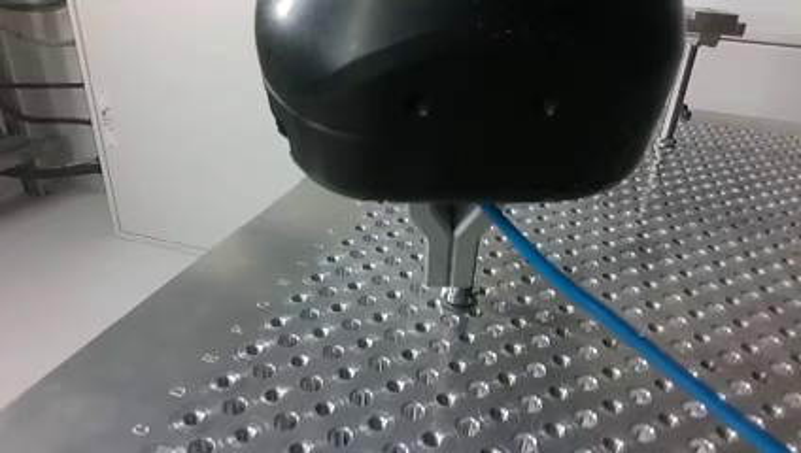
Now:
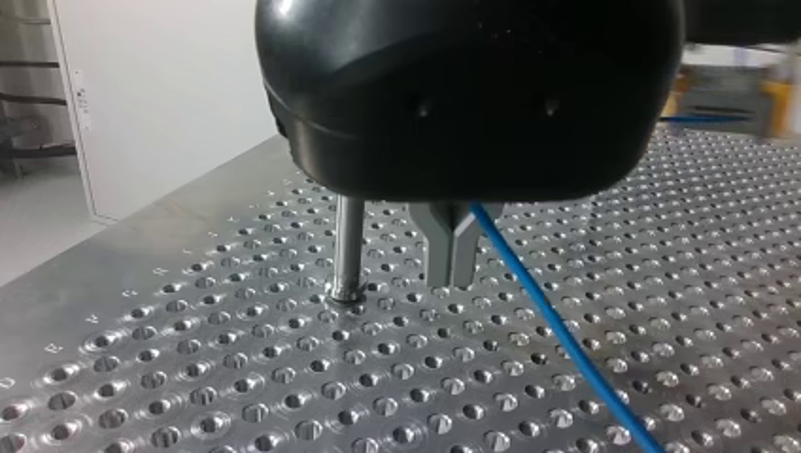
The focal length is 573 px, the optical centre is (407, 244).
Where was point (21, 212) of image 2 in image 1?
[48, 231]
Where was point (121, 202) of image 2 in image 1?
[147, 218]
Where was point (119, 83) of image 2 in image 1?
[144, 101]
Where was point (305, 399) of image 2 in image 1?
[454, 397]
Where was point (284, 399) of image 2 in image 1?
[435, 397]
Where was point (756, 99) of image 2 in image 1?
out of view
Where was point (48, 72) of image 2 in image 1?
[69, 93]
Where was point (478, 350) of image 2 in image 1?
[599, 347]
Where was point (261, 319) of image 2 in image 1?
[389, 325]
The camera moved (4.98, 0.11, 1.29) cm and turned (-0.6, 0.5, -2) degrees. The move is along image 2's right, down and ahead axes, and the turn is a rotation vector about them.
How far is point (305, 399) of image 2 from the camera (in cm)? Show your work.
Match in image 1: (454, 397)
Lens distortion: small
Corrected for the turn = (454, 397) rotated by (0.6, -0.5, 2) degrees = (444, 392)
Parallax in x = 444 - 305 = 139 px
Pixels from centre = 444 - 407 = 37 px
Depth = (focal length * move right - pixels from centre * move ahead) / parallax = (573 * 4.98 - 37 * 1.29) / 139 = (2853.54 - 47.73) / 139 = 2805.81 / 139 = 20.2 cm
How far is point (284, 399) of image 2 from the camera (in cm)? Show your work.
Match in image 1: (435, 397)
Lens distortion: small
Corrected for the turn = (435, 397) rotated by (0.6, -0.5, 2) degrees = (425, 391)
Parallax in x = 425 - 284 = 141 px
Pixels from centre = 425 - 407 = 18 px
Depth = (focal length * move right - pixels from centre * move ahead) / parallax = (573 * 4.98 - 18 * 1.29) / 141 = (2853.54 - 23.22) / 141 = 2830.32 / 141 = 20.1 cm
